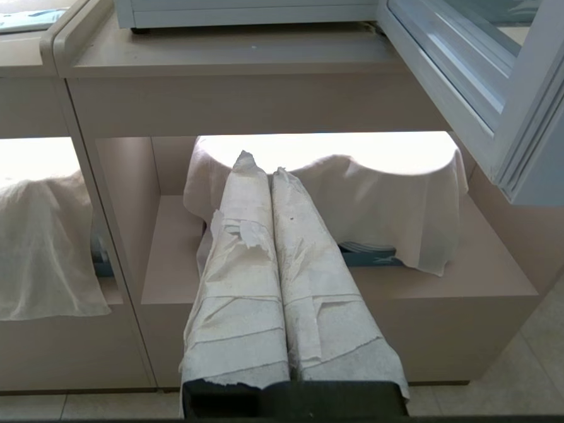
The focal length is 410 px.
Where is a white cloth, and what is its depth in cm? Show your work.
Position in the image: (384, 179)
Edge pixels: (194, 147), (458, 207)
Apparent span = sqrt((458 - 194)^2 + (207 - 147)^2) = 271 px
True span ≈ 53.2 cm
Depth = focal length * true span / apparent span = 410 * 53.2 / 271 = 80.5 cm
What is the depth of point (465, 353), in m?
0.994
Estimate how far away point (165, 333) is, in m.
0.913
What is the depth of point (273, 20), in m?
0.568
